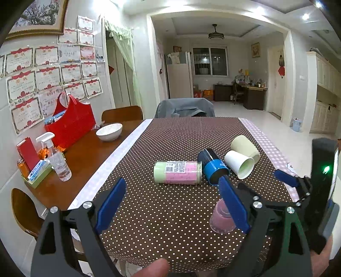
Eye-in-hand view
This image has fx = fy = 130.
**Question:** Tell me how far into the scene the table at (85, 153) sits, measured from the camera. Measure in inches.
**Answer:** Roughly 23.5in from the viewpoint.

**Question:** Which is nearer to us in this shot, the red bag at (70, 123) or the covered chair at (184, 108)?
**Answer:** The red bag is in front.

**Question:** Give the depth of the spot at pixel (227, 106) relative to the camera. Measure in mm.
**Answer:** I'd estimate 3769mm.

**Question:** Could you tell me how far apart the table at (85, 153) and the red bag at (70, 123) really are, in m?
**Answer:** Straight line: 0.316m.

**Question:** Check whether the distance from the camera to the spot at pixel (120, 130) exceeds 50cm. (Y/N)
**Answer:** Y

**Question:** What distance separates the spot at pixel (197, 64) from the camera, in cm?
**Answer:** Roughly 430.0cm.

